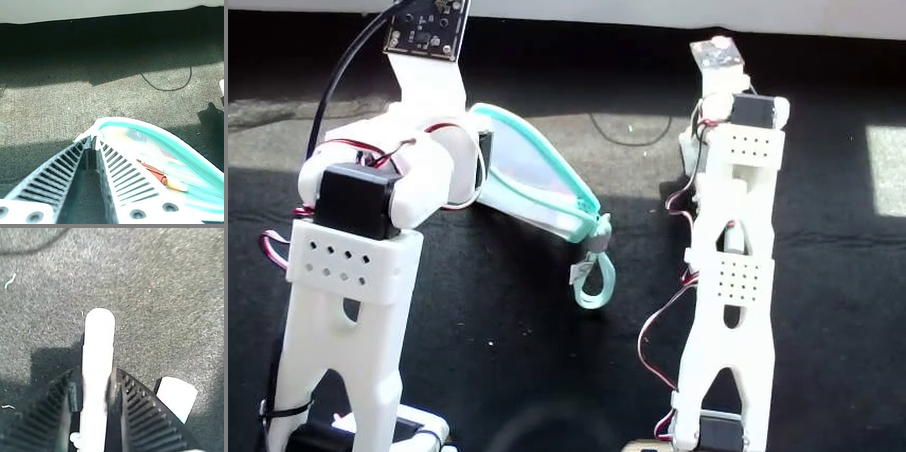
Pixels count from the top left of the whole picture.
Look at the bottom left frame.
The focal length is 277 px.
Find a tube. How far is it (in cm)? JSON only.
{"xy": [178, 396], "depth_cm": 16.3}
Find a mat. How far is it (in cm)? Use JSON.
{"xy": [197, 276], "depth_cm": 15.6}
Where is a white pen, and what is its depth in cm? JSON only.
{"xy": [98, 335], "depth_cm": 12.8}
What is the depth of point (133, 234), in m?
0.15
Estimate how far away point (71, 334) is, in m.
0.16
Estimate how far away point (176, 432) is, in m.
0.09
